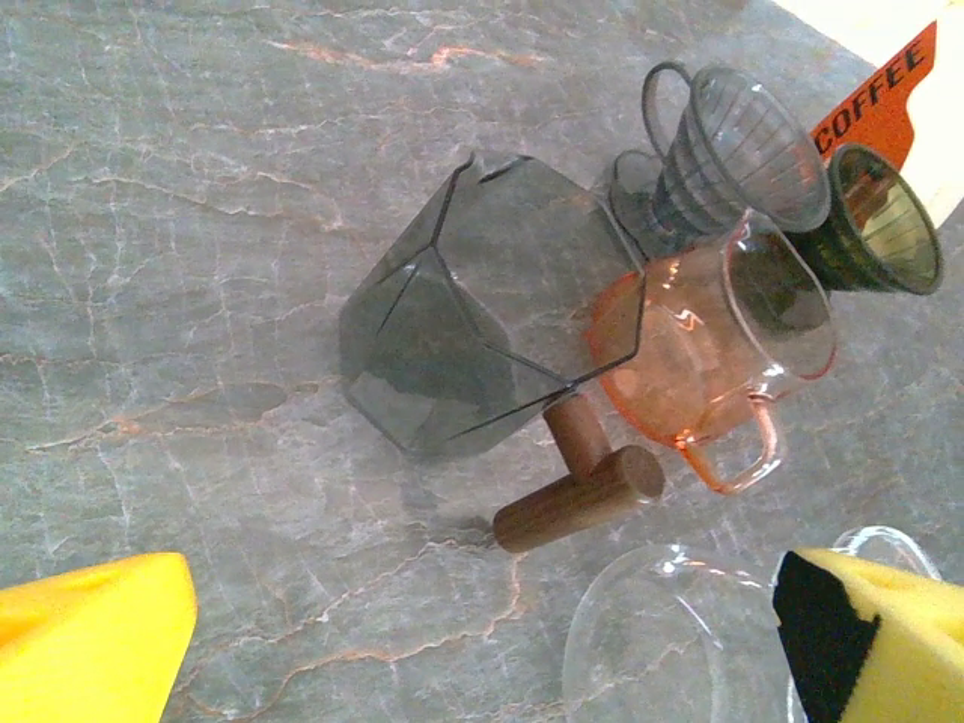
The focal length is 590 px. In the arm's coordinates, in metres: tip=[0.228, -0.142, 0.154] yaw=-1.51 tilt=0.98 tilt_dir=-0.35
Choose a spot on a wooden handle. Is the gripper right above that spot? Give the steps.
Wooden handle: pixel (577, 503)
Where the gripper would land: (282, 604)
Error right in the picture ≈ 0.078 m
Error up in the picture ≈ 0.030 m
Picture right, in the arm's axes = (cos(yaw), sin(yaw)) = (cos(-1.51), sin(-1.51)) = (0.061, -0.998)
Picture up, in the arm's axes = (-sin(yaw), cos(yaw)) = (0.998, 0.061)
Move = error right × picture right + error up × picture up = 0.078 × (0.061, -0.998) + 0.030 × (0.998, 0.061) = (0.035, -0.076) m
Target = tip + move = (0.228, -0.142) + (0.035, -0.076) = (0.263, -0.218) m
Length of the move = √(0.035² + (-0.076)²) = 0.084 m
Lined up (within 0.02 m)? 0.084 ≥ 0.02, so no
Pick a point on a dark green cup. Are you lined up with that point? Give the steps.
Dark green cup: pixel (884, 214)
Where the gripper would land: (282, 604)
Error right in the picture ≈ 0.353 m
Error up in the picture ≈ 0.245 m
Picture right, in the arm's axes = (cos(yaw), sin(yaw)) = (cos(-1.51), sin(-1.51)) = (0.061, -0.998)
Picture up, in the arm's axes = (-sin(yaw), cos(yaw)) = (0.998, 0.061)
Move = error right × picture right + error up × picture up = 0.353 × (0.061, -0.998) + 0.245 × (0.998, 0.061) = (0.266, -0.337) m
Target = tip + move = (0.228, -0.142) + (0.266, -0.337) = (0.494, -0.479) m
Length of the move = √(0.266² + (-0.337)²) = 0.429 m
Lined up (within 0.02 m)? 0.429 ≥ 0.02, so no
